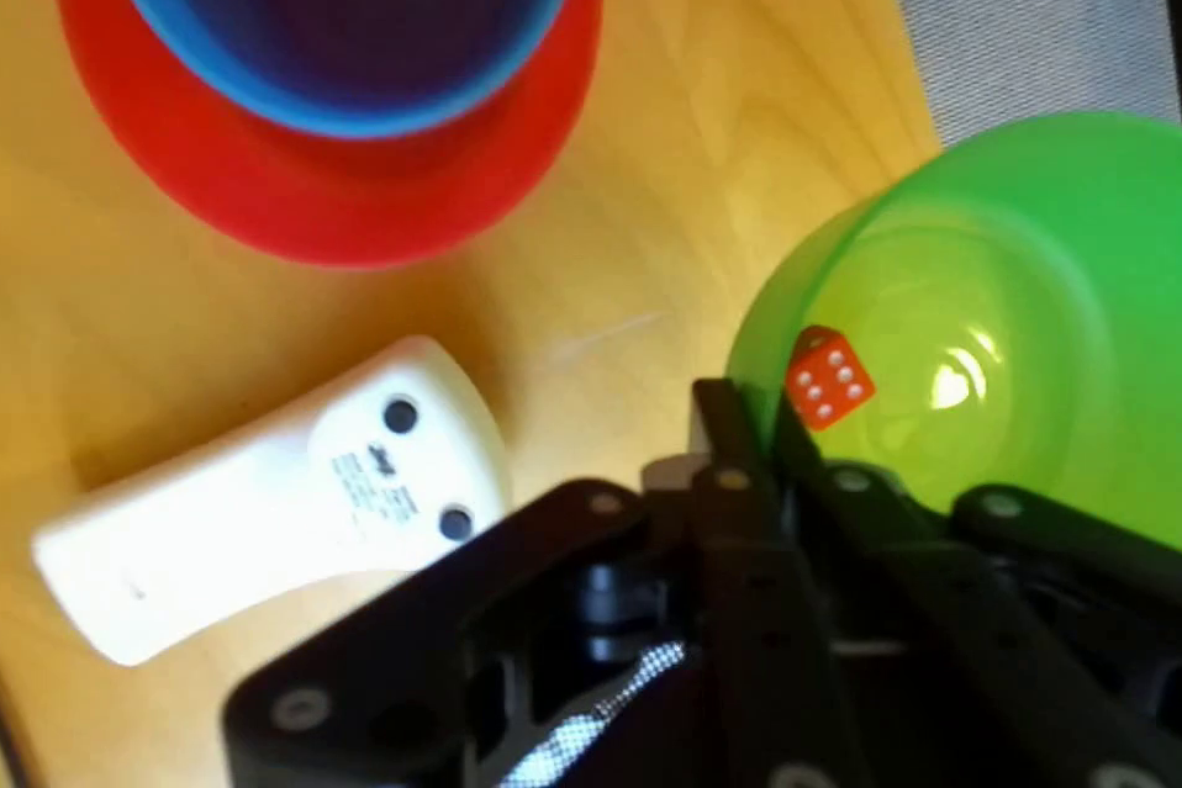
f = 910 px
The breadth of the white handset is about 5 cm.
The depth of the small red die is 20 cm.
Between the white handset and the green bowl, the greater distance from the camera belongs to the white handset.
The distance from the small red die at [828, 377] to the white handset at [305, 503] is 14 cm.
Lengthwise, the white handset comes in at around 13 cm.
